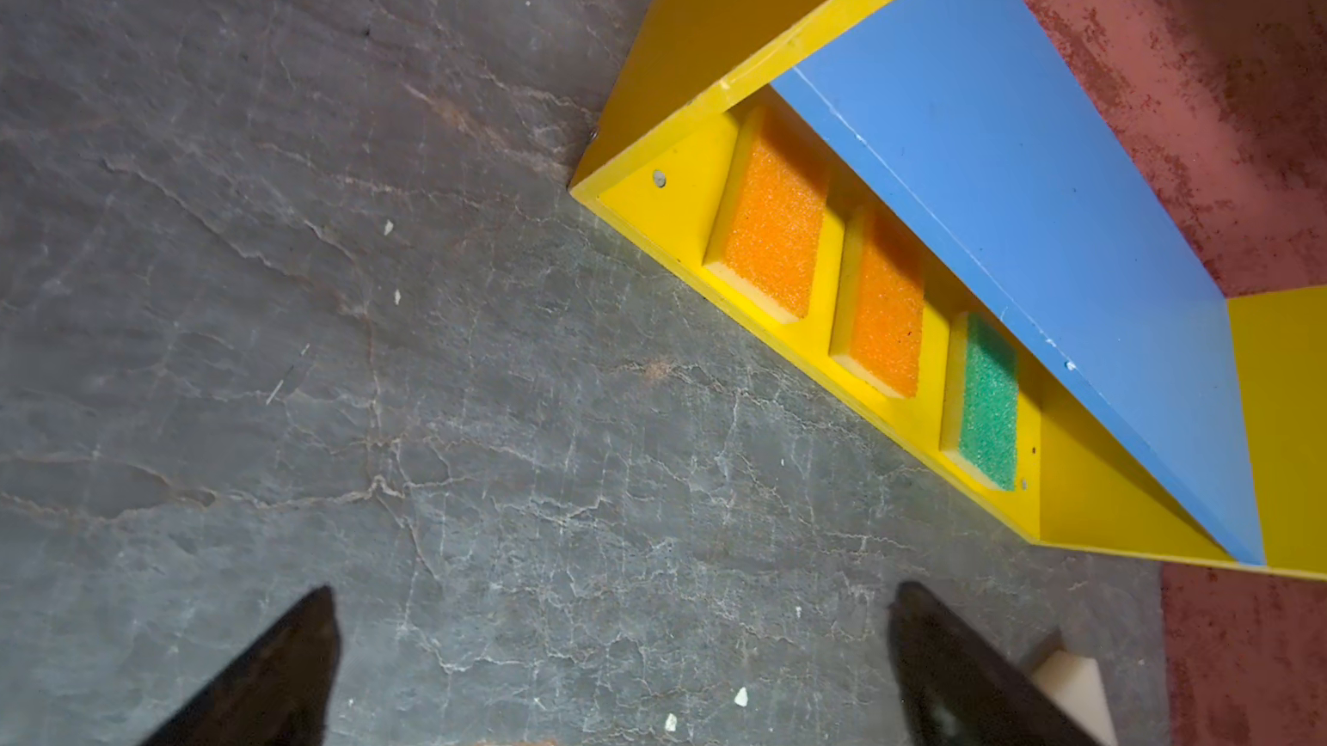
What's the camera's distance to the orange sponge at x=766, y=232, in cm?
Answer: 34.8 cm.
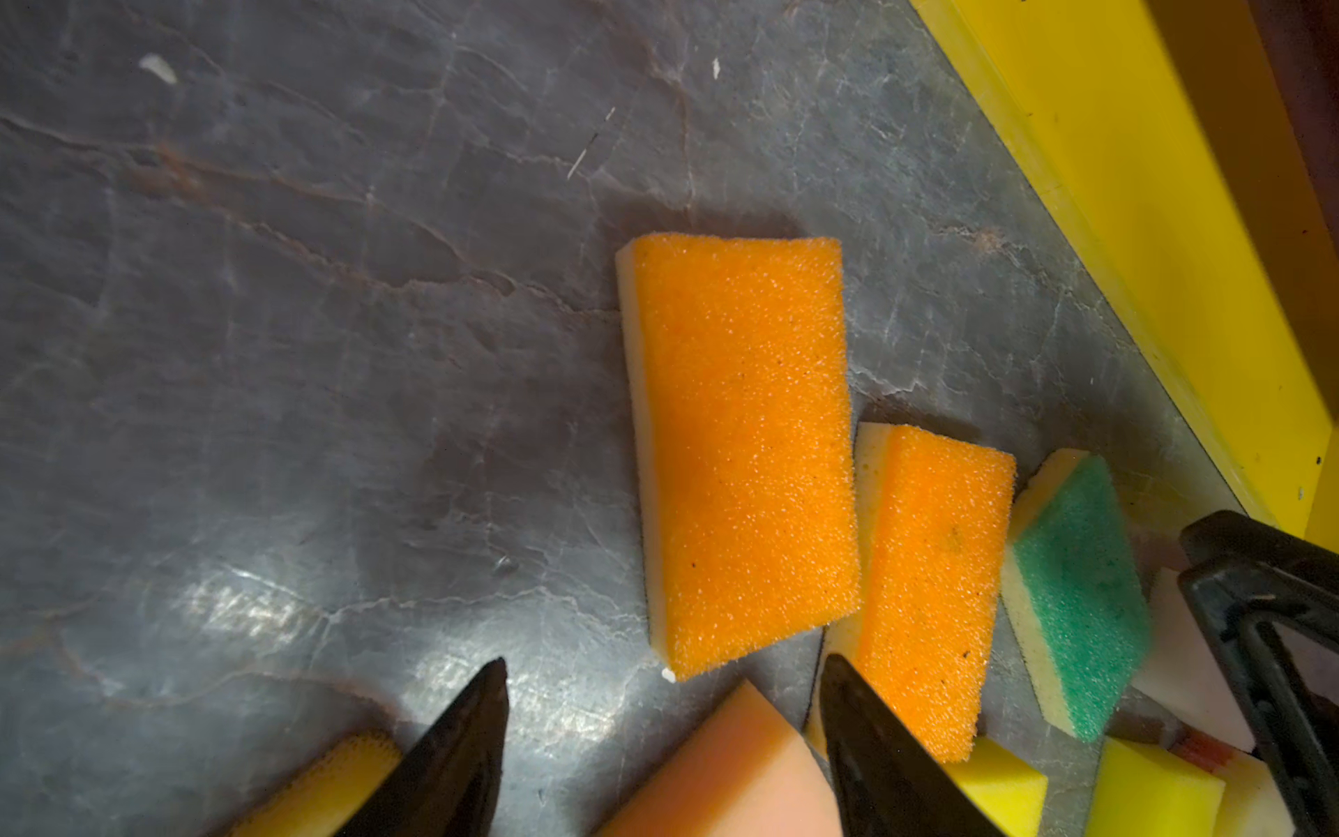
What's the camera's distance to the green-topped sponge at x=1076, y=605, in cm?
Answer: 22.0 cm.
